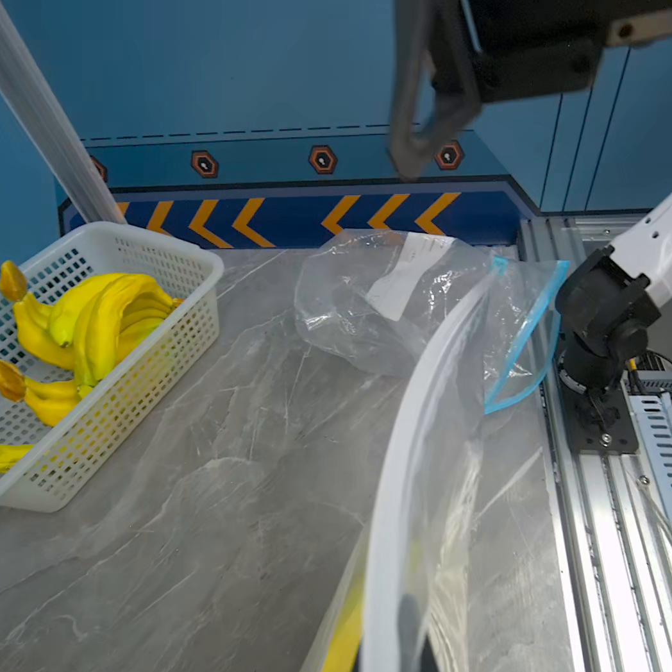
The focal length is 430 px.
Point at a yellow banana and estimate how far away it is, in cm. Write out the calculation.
Position in the image: (61, 320)
Edge pixels: (52, 337), (101, 274)
Size in pixels = √((101 - 52)² + (337 - 274)²) = 80 px
Actual size ≈ 9.3 cm
Distance = focal length · actual size / size in pixels = 430 · 9.3 / 80 = 50.0 cm
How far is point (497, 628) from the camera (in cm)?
37.4
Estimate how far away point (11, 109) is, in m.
0.63
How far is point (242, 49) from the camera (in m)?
0.58
